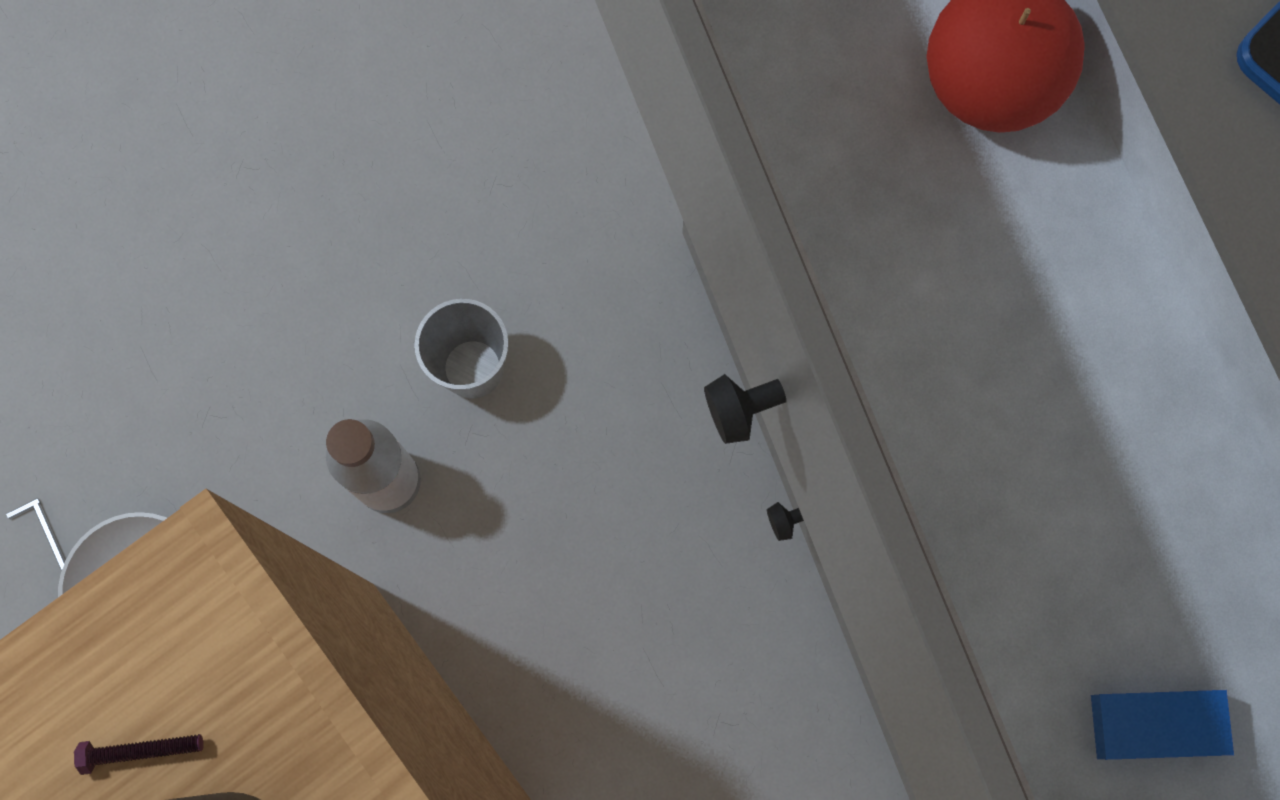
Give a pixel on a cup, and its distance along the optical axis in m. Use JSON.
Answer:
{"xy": [462, 347], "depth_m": 1.178}

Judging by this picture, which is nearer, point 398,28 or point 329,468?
point 329,468

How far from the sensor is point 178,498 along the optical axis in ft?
3.797

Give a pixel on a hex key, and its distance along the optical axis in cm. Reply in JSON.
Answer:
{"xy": [44, 525], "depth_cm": 114.8}

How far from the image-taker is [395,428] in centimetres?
116.9

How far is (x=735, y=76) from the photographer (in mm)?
702

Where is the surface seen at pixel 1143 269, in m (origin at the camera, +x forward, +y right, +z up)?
(0.681, 0.225, 0.058)

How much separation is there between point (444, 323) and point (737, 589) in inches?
11.63

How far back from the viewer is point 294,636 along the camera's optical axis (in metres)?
0.692

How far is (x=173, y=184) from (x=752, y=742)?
0.627 meters

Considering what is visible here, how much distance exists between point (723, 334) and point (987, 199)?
1.618 ft

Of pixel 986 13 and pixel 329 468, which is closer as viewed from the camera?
pixel 986 13

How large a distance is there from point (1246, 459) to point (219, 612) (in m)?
0.462

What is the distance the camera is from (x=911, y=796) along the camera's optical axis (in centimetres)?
108.4

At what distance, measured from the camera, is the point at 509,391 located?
46.25 inches

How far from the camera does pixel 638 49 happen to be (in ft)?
2.093

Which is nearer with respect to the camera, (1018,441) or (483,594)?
(1018,441)

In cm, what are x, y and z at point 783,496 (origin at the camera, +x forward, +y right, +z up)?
(115.6, 10.9, -7.3)

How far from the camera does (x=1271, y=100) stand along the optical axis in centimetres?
53.0
